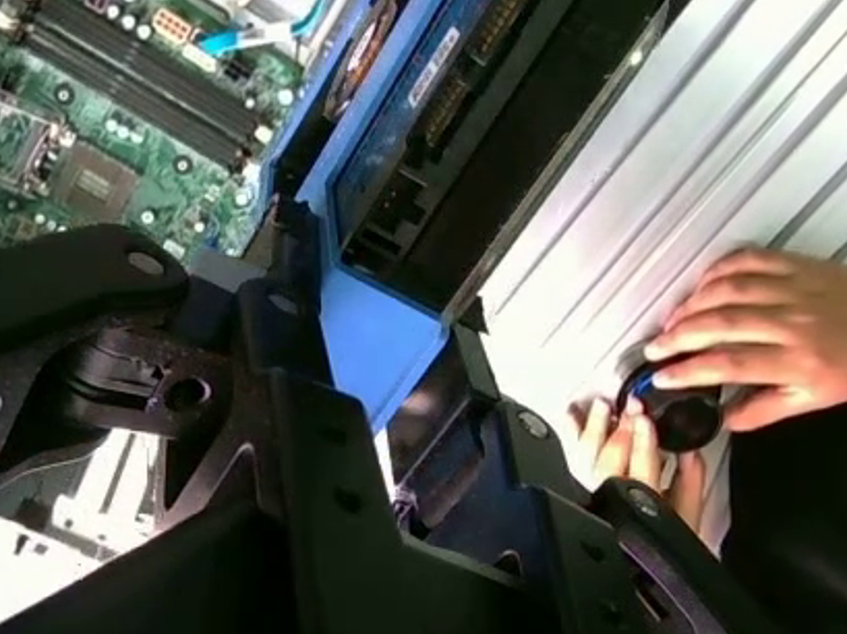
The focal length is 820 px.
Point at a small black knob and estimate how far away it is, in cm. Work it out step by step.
Location: (686, 415)
Edges: (635, 371), (713, 438)
Apparent span = √((713 - 635)² + (438 - 371)²) = 103 px
Real span ≈ 6.5 cm
Distance = focal length · real span / apparent span = 820 · 6.5 / 103 = 51.7 cm
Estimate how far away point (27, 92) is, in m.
0.45
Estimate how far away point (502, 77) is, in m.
0.13
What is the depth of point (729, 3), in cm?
44.4
